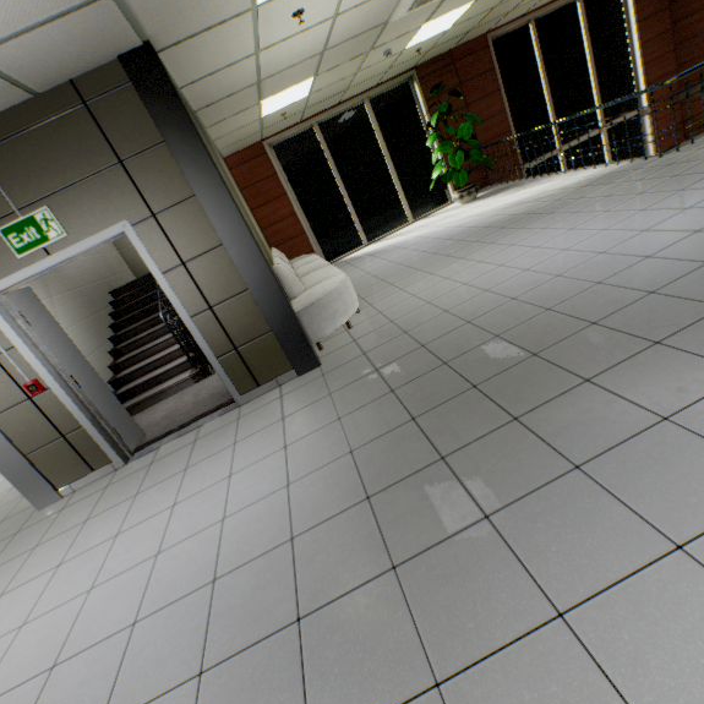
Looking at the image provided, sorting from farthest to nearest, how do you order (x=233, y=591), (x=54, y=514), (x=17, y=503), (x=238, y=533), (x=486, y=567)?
(x=17, y=503), (x=54, y=514), (x=238, y=533), (x=233, y=591), (x=486, y=567)

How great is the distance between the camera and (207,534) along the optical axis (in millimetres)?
2676

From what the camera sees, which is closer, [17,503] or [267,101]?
[17,503]

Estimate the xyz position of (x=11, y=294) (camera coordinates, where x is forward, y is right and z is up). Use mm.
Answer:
(3910, -3407, 580)

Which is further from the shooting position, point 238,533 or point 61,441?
point 61,441

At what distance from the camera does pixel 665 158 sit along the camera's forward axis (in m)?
5.68

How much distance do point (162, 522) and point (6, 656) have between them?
107cm

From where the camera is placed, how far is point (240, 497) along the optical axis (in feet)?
9.46

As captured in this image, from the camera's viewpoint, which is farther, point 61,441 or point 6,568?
point 61,441

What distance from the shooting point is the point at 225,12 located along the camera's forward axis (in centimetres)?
335

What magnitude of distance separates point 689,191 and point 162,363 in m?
7.33

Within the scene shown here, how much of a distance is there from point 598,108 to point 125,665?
345 inches

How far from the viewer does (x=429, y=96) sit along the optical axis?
374 inches

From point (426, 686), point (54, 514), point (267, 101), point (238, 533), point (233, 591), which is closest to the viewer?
point (426, 686)

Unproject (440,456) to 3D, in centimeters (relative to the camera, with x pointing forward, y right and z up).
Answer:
(237, 53, -62)

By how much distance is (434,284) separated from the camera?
5.21 meters

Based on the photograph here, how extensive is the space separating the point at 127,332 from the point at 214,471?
475 centimetres

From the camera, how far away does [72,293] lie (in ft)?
21.4

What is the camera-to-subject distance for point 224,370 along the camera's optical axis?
167 inches

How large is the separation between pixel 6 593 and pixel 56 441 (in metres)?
1.44

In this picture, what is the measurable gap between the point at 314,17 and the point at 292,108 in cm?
358

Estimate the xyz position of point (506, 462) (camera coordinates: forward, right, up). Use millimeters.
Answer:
(2112, 828, -588)

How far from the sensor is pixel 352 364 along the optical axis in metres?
4.10
